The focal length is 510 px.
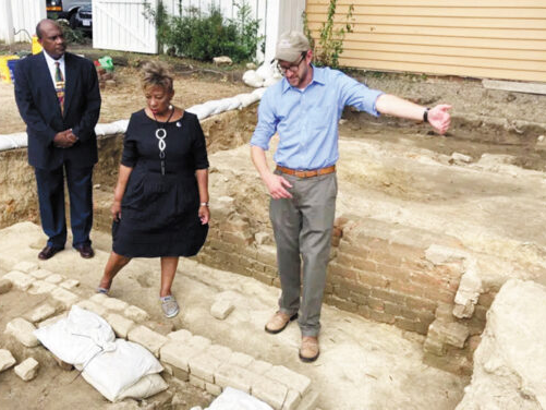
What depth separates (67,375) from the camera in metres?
3.16

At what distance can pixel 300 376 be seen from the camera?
3020 millimetres

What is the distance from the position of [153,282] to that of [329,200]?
6.70ft

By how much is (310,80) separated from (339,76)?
0.19 m

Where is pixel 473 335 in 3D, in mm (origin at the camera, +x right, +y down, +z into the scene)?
(1498, 973, 3814)

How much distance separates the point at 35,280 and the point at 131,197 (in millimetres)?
1144

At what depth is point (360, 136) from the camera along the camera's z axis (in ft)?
29.0

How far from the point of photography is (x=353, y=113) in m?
10.2

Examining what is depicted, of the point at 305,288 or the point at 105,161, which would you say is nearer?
the point at 305,288

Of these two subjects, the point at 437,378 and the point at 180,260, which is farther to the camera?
the point at 180,260

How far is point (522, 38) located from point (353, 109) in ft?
10.5

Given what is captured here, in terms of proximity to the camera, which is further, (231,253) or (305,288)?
(231,253)

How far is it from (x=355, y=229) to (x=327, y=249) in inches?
42.7

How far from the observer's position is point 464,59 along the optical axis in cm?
948

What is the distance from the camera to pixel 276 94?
3372 millimetres

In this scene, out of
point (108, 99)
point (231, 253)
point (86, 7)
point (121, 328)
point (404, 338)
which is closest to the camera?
point (121, 328)

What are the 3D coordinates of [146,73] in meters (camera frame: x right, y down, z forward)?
(-0.84, -0.87, 3.35)

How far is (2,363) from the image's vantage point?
3077mm

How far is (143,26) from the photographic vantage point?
12.5m

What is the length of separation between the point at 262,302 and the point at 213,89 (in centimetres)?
643

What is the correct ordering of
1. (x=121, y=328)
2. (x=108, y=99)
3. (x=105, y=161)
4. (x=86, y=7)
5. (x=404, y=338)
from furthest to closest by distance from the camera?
(x=86, y=7) > (x=108, y=99) > (x=105, y=161) > (x=404, y=338) > (x=121, y=328)

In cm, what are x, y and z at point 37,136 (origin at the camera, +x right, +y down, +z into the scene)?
(-200, -58, 429)

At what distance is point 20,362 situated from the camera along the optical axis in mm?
3226
